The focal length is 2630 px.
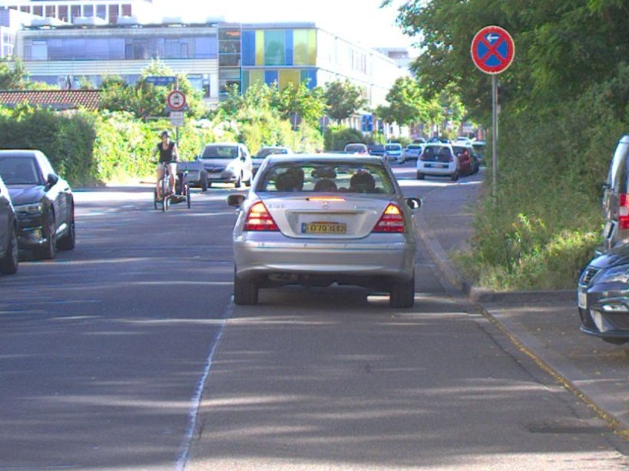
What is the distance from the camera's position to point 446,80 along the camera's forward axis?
184 ft

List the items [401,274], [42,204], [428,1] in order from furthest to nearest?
[428,1]
[42,204]
[401,274]

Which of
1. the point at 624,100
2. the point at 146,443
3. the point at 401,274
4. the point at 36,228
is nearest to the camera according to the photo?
the point at 146,443

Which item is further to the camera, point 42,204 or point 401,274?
point 42,204

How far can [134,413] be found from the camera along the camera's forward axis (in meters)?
15.1

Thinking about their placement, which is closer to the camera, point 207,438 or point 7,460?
point 7,460

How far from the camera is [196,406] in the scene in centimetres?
1552

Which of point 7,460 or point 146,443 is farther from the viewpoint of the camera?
point 146,443

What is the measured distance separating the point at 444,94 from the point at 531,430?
41.6 metres

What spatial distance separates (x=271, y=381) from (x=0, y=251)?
1177cm

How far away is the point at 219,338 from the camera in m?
20.8

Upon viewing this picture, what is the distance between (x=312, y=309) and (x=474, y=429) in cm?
956

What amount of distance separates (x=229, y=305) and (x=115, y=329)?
3.34m

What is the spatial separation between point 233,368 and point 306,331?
3.53 metres

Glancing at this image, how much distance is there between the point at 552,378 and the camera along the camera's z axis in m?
17.9

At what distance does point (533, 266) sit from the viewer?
1057 inches

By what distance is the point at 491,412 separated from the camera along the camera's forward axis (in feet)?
50.5

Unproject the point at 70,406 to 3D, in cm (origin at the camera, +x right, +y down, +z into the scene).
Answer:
(-143, 99, 1539)

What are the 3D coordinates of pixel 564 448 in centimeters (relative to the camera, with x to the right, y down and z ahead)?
(128, 109, 1356)

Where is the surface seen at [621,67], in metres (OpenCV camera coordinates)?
(4.78, -2.60, 40.95)

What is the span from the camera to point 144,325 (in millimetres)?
21644

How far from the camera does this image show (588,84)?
41208mm

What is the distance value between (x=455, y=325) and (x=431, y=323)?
17.5 inches
